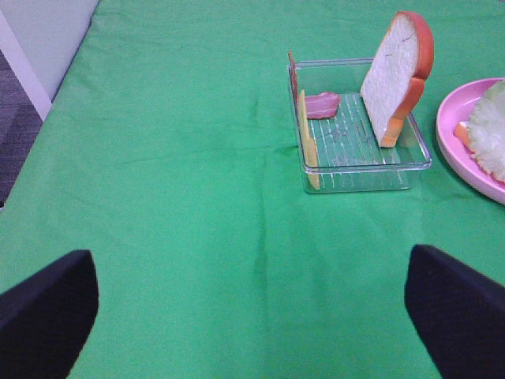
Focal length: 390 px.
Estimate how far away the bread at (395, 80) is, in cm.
42.8
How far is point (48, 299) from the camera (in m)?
0.094
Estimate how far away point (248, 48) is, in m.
0.627
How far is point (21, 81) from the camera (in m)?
0.535
